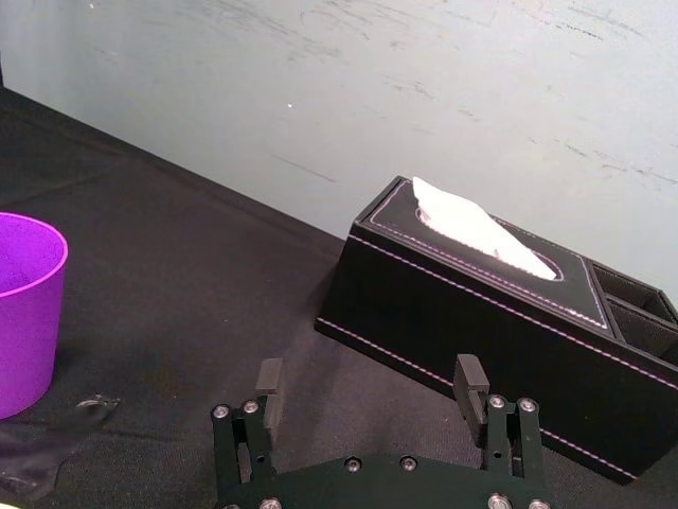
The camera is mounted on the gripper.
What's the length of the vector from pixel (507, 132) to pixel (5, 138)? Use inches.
23.1 in

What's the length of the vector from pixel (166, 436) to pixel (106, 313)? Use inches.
3.9 in

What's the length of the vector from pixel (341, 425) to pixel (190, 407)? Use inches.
3.5 in

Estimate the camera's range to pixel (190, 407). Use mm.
230 mm

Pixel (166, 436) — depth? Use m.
0.213 m

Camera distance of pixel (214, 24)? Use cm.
65.5 cm

